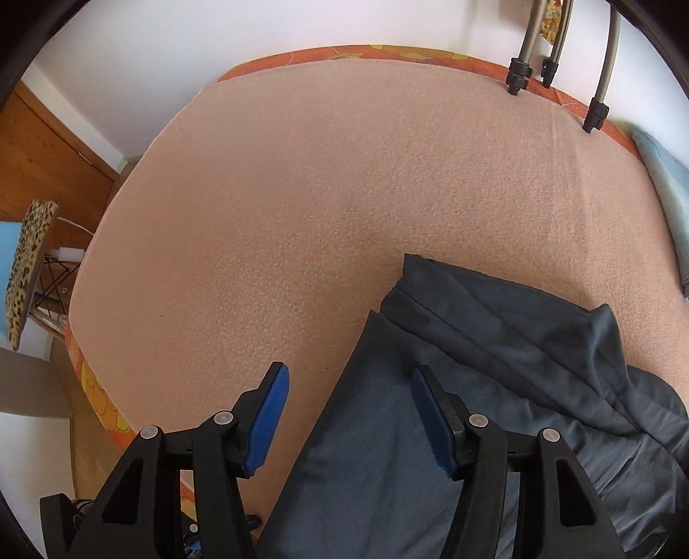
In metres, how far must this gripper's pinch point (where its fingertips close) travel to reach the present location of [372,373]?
0.01

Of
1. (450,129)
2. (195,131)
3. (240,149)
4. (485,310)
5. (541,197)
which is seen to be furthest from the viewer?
(195,131)

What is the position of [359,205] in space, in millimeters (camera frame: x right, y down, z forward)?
(9, -68, 188)

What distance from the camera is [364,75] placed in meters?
0.24

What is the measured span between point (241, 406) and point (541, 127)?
0.35m

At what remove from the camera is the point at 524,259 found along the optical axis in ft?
0.49

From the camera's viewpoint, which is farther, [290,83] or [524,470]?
[290,83]

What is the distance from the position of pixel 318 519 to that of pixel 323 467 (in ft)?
0.12

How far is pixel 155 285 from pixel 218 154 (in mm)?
160

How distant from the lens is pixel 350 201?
191 millimetres

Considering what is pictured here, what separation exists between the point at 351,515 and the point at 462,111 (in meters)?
0.34

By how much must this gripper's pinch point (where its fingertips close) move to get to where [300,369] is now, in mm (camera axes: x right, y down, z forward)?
(-31, 9, 34)

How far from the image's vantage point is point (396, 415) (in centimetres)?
12.6

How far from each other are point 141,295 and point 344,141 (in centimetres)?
24.8

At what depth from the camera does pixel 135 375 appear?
0.19m

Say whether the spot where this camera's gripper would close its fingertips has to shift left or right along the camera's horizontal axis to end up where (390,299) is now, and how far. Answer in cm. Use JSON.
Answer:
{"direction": "right", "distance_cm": 2.2}

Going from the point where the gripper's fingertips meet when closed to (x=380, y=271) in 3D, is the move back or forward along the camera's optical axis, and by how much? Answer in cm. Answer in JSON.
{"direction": "forward", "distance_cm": 4.1}

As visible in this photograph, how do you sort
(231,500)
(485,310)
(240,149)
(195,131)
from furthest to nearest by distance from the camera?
(195,131) → (240,149) → (485,310) → (231,500)

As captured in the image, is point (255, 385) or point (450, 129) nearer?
point (255, 385)

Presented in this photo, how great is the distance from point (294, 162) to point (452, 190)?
0.453ft

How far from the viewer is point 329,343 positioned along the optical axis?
0.16m

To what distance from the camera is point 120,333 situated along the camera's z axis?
0.20 meters

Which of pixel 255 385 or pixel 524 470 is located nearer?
pixel 524 470

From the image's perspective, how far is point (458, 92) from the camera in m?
0.21

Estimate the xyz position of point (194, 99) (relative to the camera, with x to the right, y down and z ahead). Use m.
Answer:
(-0.284, -0.370, 0.328)

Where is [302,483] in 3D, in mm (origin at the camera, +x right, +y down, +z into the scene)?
(-25, 102, 119)

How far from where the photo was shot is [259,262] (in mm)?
190
